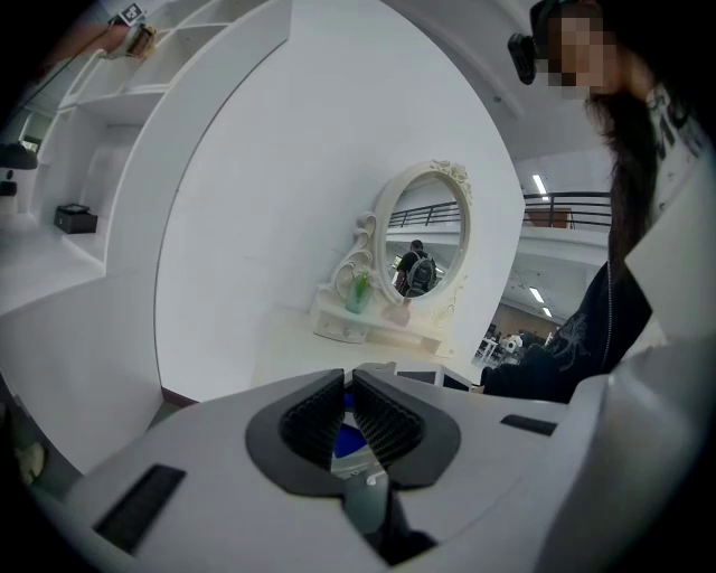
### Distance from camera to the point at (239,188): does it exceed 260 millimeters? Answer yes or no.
yes

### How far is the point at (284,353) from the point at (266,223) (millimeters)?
approx. 427 millimeters

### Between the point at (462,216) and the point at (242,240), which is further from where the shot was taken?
the point at (462,216)

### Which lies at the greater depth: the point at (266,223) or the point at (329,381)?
the point at (266,223)

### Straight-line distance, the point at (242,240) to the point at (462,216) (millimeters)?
approx. 972 millimeters

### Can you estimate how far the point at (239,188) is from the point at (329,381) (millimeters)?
approx. 655 millimeters

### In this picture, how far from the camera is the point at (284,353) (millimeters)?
approx. 349 millimeters

